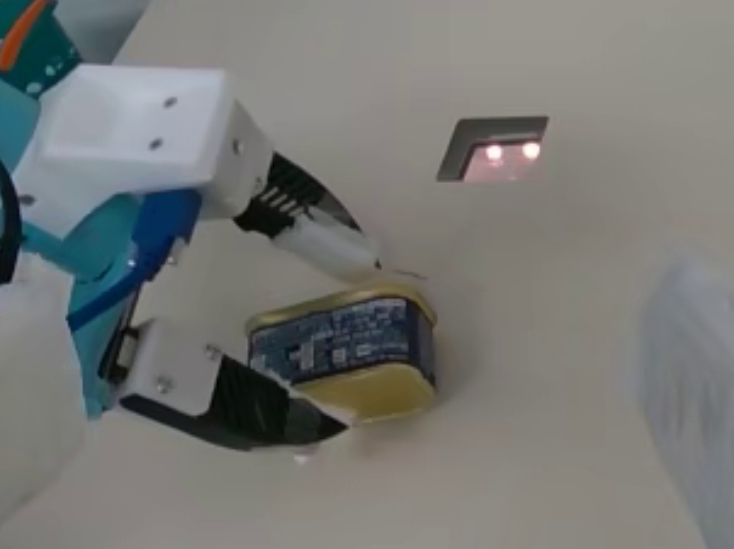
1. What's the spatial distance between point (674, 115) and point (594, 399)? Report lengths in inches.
approximately 7.2 inches
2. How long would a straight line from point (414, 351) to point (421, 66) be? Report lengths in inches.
approximately 10.3 inches
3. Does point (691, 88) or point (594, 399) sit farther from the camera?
point (691, 88)
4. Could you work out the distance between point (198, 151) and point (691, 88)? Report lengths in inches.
approximately 13.1 inches
